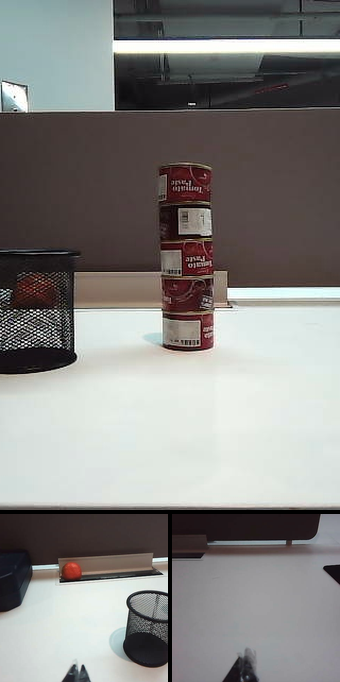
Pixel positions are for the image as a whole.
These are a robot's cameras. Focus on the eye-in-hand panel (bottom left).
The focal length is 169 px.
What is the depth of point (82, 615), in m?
0.405
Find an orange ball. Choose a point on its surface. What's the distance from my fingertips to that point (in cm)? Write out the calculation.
Where the fingertips would meet: pixel (77, 671), depth ~ 9.5 cm
Orange ball: pixel (71, 570), depth ~ 57.0 cm
Forward = object depth - fingertip depth = 57.0 - 9.5 = 47.5 cm
Right of the fingertips ~ -6.6 cm
Down from the fingertips ~ -14.8 cm
Distance = sqrt(forward**2 + right**2 + down**2) = sqrt(47.5**2 + (-6.6)**2 + (-14.8)**2) = 50.2 cm
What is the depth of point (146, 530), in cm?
64.8
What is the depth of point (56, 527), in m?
0.594
